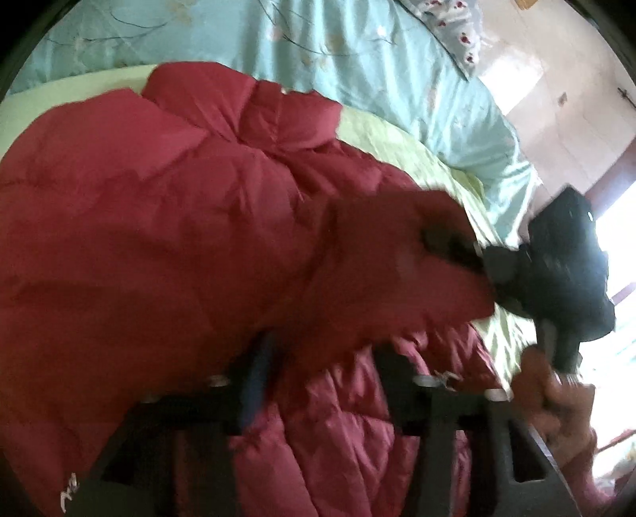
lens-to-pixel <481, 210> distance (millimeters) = 614
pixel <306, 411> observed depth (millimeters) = 115
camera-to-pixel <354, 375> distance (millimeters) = 139
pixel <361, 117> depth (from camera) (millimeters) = 366
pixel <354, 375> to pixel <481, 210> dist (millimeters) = 697
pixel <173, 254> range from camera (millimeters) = 115
